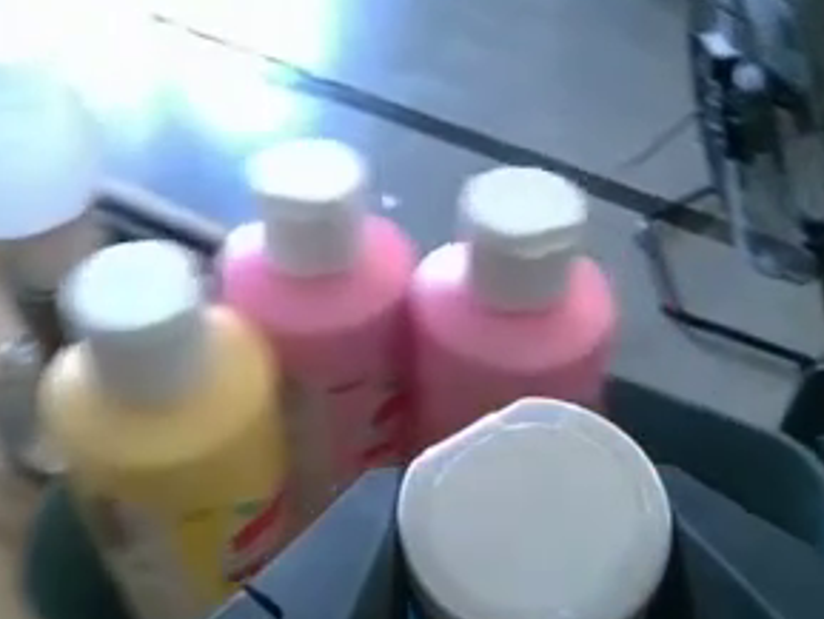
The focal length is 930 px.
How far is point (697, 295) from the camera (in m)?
1.670
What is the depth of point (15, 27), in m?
2.293
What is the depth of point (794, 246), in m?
1.419
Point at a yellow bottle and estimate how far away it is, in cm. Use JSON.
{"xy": [169, 446], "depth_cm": 18.9}
